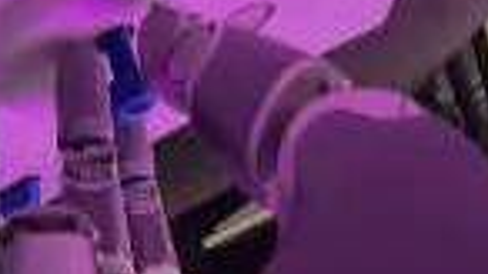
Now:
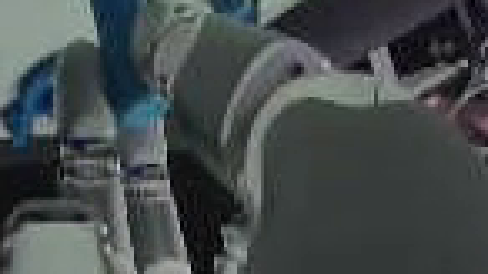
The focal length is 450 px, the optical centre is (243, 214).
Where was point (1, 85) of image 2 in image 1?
out of view
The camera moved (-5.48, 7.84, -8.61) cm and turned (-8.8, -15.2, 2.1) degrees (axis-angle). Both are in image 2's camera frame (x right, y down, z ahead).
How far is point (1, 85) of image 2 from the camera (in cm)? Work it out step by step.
Same point in image 1: out of view, so can't triangulate
Depth: about 24.3 cm
